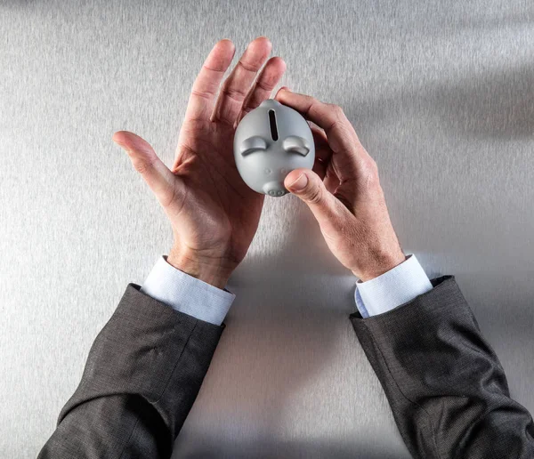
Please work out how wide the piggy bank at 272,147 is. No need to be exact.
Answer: ~67 millimetres
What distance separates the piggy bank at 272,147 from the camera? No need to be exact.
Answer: ~585 millimetres
